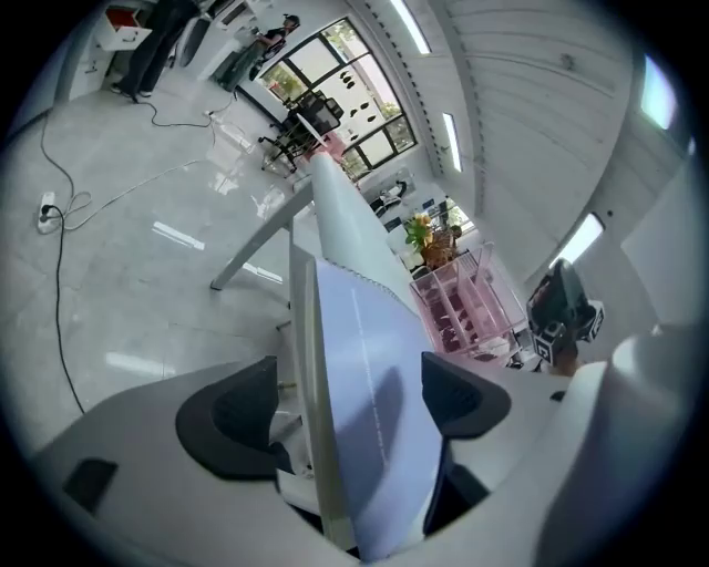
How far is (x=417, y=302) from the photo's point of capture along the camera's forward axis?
458mm

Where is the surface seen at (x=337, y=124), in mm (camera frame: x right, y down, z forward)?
(-231, -2348, 1986)

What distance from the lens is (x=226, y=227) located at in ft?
2.82

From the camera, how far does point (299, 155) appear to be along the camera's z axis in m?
2.30

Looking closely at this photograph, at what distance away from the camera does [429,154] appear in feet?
12.91

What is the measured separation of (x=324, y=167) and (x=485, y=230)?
4.69m

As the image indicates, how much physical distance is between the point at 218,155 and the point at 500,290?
197.9 cm

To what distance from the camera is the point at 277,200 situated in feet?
4.90

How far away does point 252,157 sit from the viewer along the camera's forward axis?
1413 mm

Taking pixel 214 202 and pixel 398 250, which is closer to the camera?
pixel 398 250

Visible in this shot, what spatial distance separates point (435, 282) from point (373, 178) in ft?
15.54

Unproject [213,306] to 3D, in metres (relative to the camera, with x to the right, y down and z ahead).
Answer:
(-0.626, 0.122, 0.619)

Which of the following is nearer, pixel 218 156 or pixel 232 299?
pixel 232 299

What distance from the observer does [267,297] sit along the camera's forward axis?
0.91 m

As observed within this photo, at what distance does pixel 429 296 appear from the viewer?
49.4 centimetres

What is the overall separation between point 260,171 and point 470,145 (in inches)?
133.56

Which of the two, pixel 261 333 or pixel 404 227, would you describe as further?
pixel 261 333

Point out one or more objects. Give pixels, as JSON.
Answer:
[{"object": "notebook", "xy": [370, 382]}, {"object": "organizer", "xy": [465, 316]}]
